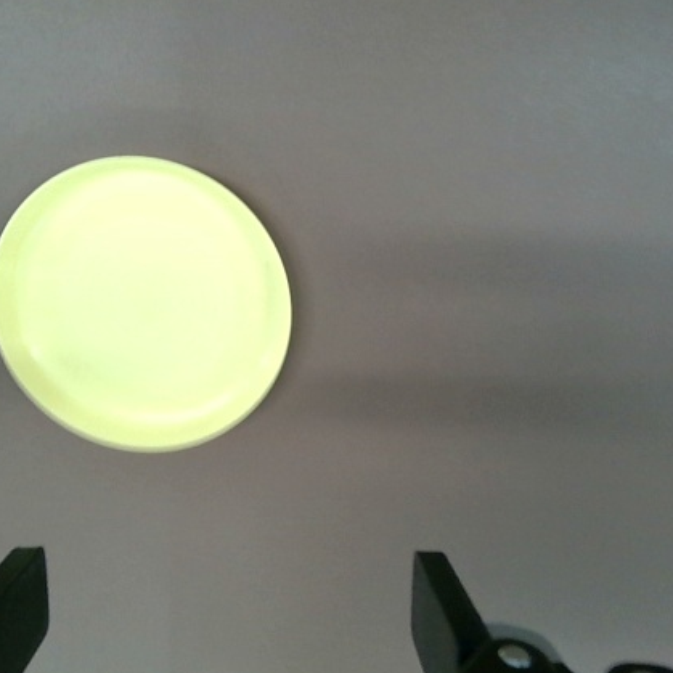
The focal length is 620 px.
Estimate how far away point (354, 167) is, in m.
0.366
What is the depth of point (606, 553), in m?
0.438
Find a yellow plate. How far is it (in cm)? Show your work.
Position in the image: (140, 305)
Opposite edges: (139, 158), (139, 448)
Apparent size = 448 − 158 = 290 px
Actual size ≈ 18.5 cm
Distance = focal length × actual size / apparent size = 620 × 18.5 / 290 = 39.6 cm
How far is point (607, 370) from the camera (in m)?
0.399
